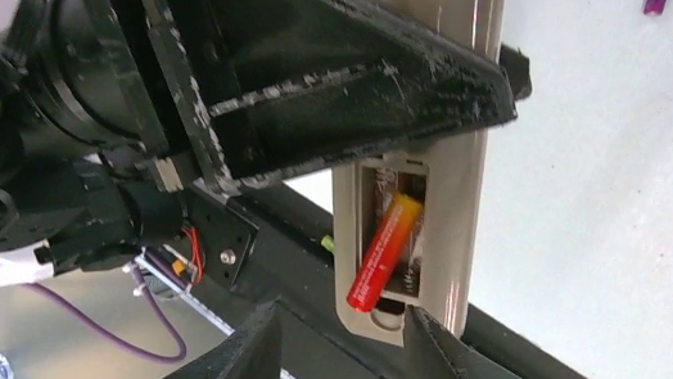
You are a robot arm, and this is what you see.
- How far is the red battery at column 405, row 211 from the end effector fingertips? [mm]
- 39 millimetres.
